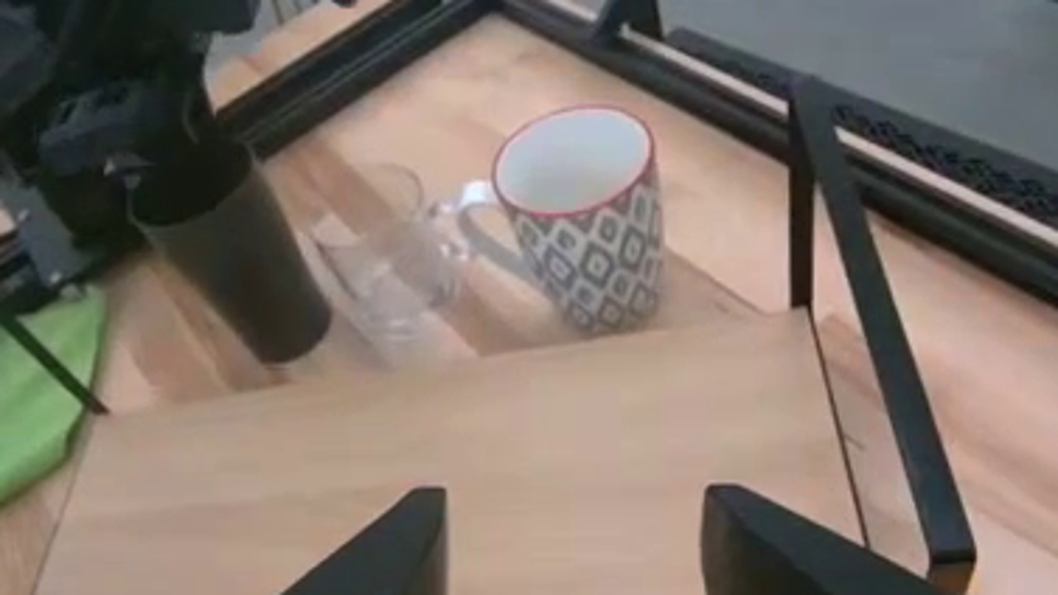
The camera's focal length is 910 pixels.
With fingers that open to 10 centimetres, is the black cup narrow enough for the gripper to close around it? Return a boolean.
true
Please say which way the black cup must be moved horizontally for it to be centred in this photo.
right
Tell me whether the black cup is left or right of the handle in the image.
left
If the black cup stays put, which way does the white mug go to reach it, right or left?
left
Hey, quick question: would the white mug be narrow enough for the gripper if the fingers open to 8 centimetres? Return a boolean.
false
